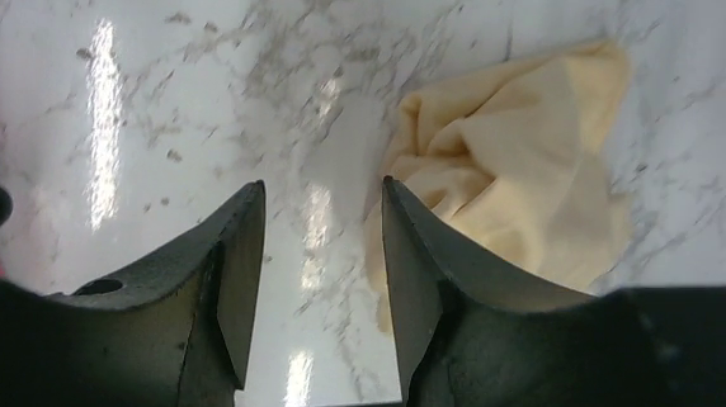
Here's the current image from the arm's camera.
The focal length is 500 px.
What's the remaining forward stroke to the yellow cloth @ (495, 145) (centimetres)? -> 8.2
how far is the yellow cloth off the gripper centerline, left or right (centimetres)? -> right: 9.2
